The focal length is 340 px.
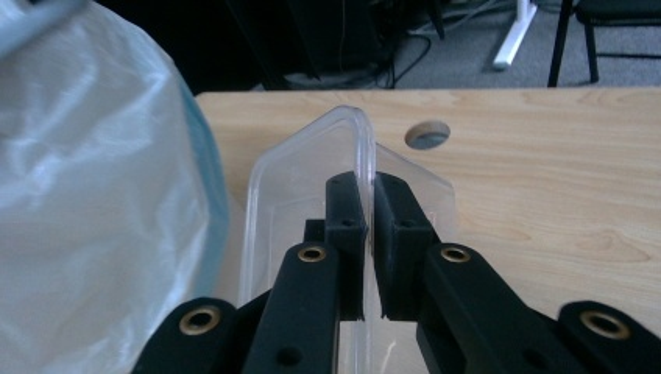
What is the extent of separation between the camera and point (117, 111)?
0.193m

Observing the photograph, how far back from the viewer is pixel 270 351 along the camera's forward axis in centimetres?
5.0

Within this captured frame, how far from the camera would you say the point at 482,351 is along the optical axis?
5.1cm

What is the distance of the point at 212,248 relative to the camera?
9.40 inches

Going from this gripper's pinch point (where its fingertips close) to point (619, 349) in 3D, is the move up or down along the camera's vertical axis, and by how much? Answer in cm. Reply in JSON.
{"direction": "down", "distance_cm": 1.8}

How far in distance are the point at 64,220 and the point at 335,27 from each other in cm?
155.8

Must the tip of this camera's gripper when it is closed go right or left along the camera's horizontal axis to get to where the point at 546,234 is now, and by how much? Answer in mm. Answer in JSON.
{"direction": "right", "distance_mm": 156}

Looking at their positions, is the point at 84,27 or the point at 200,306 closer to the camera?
the point at 200,306

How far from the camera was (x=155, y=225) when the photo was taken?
0.701 feet

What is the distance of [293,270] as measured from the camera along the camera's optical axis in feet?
0.224

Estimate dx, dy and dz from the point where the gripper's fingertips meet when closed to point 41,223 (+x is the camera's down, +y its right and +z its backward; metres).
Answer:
(0.012, -0.150, -0.052)

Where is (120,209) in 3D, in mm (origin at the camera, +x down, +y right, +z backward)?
(13, -122, -196)

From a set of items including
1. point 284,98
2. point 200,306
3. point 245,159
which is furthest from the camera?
point 284,98

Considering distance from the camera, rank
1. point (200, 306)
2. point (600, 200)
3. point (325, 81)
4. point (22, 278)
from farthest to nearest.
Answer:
point (325, 81) → point (600, 200) → point (22, 278) → point (200, 306)

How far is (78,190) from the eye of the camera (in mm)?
176

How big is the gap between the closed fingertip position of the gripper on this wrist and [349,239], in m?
0.034

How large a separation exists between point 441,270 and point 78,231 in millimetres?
193

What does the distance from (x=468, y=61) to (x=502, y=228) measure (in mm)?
1488

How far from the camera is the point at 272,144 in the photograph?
1.601ft

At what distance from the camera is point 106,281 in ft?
0.642

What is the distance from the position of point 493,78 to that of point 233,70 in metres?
1.141

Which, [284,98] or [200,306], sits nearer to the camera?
[200,306]

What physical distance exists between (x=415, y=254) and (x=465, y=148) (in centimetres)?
29.7

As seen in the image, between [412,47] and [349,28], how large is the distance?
43.8cm

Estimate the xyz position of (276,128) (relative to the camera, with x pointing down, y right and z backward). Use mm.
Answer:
(-88, -81, -514)

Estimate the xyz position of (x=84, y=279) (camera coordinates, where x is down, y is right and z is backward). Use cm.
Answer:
(5.1, -13.5, -18.5)

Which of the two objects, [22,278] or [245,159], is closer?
[22,278]
